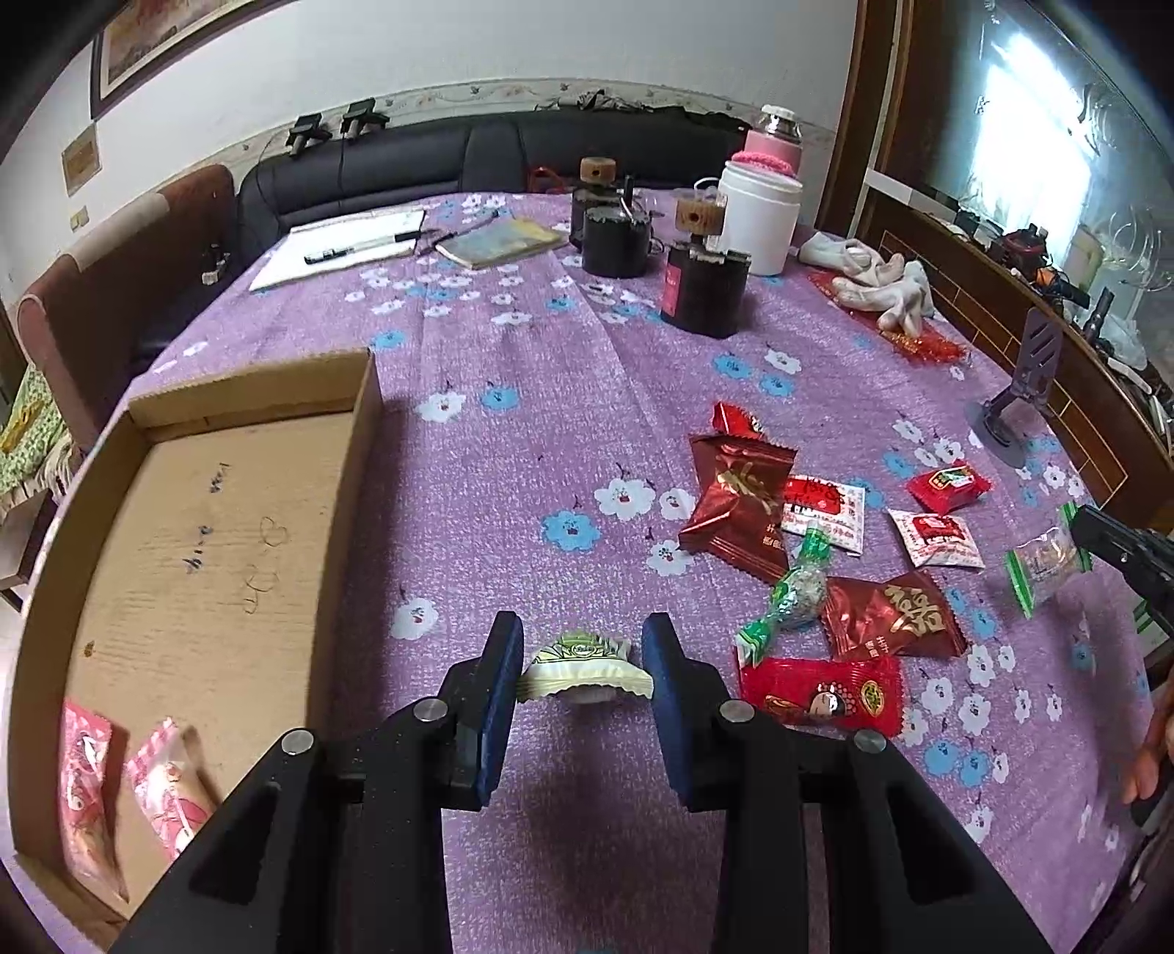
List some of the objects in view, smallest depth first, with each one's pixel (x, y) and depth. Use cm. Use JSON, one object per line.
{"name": "red candy packet", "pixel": [858, 695], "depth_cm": 12.6}
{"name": "brown candy packet", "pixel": [907, 614], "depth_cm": 14.6}
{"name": "brown candy packet", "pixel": [736, 518], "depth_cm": 17.4}
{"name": "red white packet", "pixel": [931, 539], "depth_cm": 18.1}
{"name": "red white packet", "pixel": [836, 509], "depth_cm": 19.1}
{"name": "red candy packet", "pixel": [943, 491], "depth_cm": 20.0}
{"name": "red candy packet", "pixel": [728, 419], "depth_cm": 22.2}
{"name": "white glove", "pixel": [903, 304], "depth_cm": 32.4}
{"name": "white plastic bucket", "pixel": [762, 206], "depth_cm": 32.7}
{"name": "white glove", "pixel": [852, 258], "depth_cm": 37.6}

